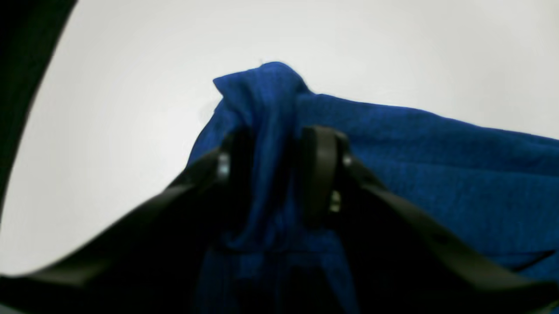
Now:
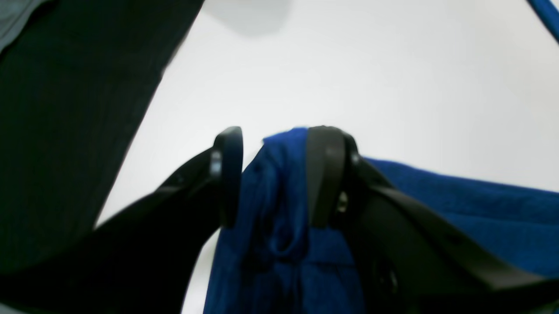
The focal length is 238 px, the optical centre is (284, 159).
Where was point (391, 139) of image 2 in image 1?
[400, 82]
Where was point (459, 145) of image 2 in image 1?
[489, 88]
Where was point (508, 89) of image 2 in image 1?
[549, 14]
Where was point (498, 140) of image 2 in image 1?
[537, 81]
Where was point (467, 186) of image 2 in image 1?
[501, 141]
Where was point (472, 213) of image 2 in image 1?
[505, 176]
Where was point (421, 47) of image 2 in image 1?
out of view
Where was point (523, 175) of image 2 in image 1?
out of view
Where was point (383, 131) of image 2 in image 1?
[389, 71]
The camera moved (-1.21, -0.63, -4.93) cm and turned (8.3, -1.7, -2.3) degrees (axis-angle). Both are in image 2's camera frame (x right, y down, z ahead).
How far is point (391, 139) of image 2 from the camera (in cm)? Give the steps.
Same point in image 1: (400, 82)
Lens distortion: small
With the camera's turn undone = (400, 82) rotated by (-8.3, 1.7, 2.3) degrees = (407, 122)
Shift in y = 122 - 139 = -17 px
Pixels from centre = 122 - 159 = -37 px
Depth = (focal length × move down - pixels from centre × move ahead) / shift = (238 × (-0.63) - (-37) × (-4.93)) / (-17) = (-149.94 - 182.41) / (-17) = -332.35 / (-17) = 19.6 cm
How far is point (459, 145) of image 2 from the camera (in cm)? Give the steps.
Same point in image 1: (489, 88)
Lens distortion: small
With the camera's turn undone = (489, 88) rotated by (-8.3, 1.7, 2.3) degrees = (497, 131)
Shift in x = 497 - 459 = 38 px
Pixels from centre = 497 - 284 = 213 px
Depth = (focal length × move right - pixels from centre × move ahead) / shift = (238 × (-1.21) - 213 × (-4.93)) / 38 = (-287.98 - (-1050.09)) / 38 = 762.11 / 38 = 20.1 cm
